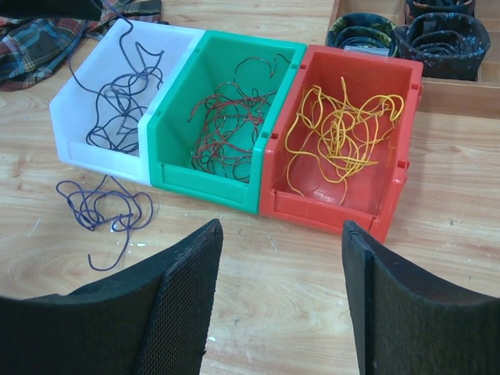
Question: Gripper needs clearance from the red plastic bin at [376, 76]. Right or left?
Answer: Left

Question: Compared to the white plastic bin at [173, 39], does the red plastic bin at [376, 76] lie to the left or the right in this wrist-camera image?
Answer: Right

